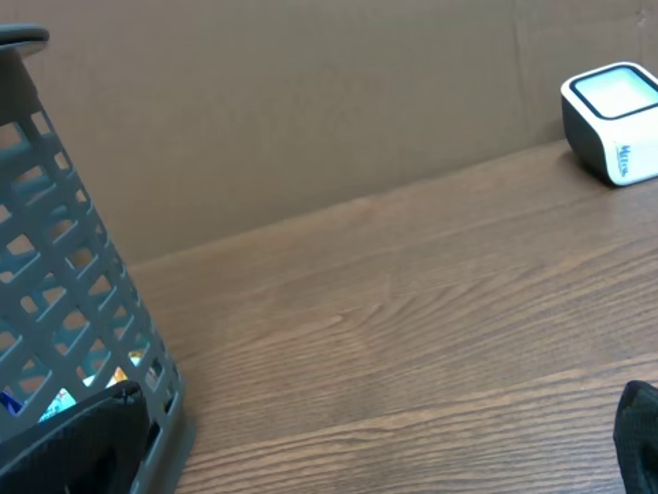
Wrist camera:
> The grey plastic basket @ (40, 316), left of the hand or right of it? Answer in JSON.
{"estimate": "left"}
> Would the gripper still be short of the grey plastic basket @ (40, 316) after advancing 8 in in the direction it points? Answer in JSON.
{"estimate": false}
